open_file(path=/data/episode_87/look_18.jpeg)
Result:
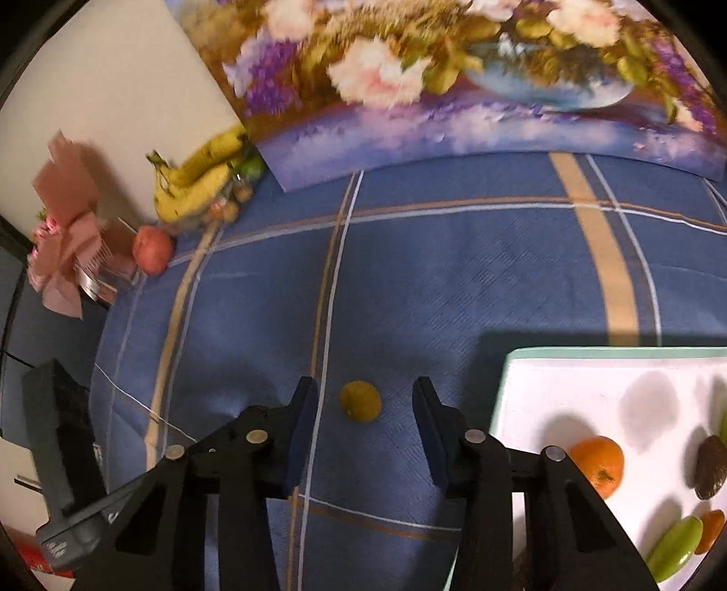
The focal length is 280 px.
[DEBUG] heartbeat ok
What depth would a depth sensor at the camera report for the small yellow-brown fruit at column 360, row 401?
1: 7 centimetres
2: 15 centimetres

2

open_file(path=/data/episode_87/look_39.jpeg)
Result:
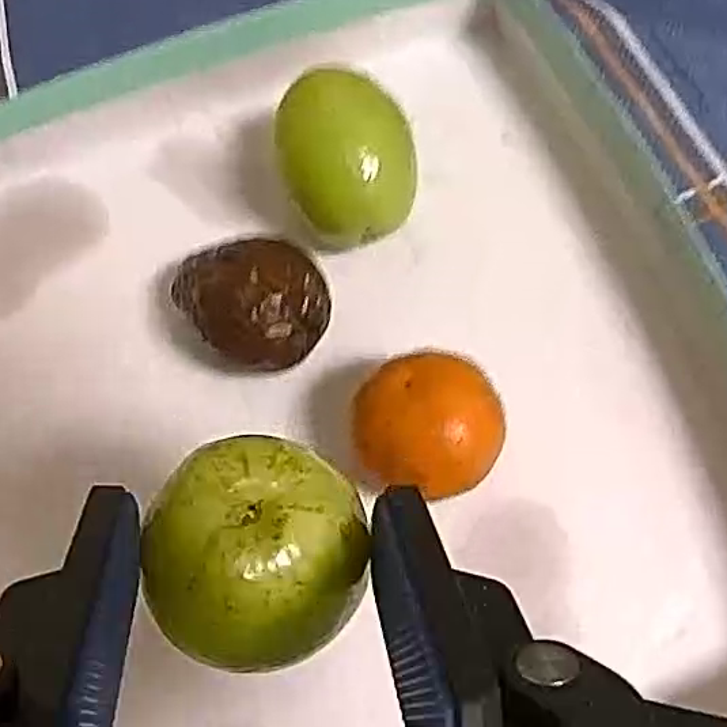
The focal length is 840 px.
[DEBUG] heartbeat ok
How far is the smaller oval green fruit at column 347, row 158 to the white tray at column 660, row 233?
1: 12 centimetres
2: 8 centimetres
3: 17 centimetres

2

